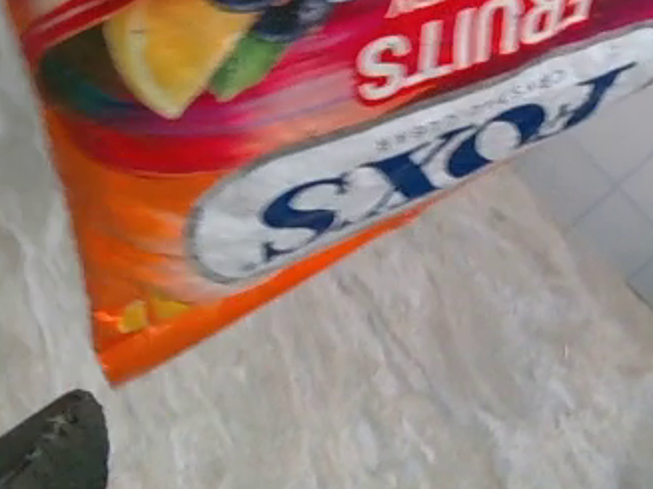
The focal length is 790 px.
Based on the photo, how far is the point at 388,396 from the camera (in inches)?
16.10

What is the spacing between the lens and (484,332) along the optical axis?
0.48m

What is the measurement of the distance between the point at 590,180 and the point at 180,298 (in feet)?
1.91

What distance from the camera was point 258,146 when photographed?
109 millimetres

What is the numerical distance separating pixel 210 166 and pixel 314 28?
0.078 ft

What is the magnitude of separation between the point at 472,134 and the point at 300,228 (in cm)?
3.3

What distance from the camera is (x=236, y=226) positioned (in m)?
0.12

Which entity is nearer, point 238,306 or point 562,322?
point 238,306

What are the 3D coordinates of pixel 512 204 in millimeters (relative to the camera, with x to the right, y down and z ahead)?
(140, -30, 583)

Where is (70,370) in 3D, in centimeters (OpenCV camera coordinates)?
(-10.3, 5.0, 33.3)

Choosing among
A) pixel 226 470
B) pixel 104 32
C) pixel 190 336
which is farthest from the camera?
pixel 226 470

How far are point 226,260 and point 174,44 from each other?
1.64 inches

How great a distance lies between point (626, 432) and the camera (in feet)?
1.60

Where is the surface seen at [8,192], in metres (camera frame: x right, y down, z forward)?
(-0.145, -0.025, 0.369)

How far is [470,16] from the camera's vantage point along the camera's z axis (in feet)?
0.36

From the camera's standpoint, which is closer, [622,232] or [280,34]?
[280,34]

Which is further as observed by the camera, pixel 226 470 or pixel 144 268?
pixel 226 470

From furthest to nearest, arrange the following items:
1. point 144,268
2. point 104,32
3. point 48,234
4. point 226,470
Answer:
point 48,234, point 226,470, point 144,268, point 104,32

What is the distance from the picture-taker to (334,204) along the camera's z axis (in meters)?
0.12

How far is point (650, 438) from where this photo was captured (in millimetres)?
497

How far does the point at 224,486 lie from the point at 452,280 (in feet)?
0.69

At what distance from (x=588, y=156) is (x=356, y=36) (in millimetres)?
586

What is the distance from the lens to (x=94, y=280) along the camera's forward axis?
12.4 centimetres
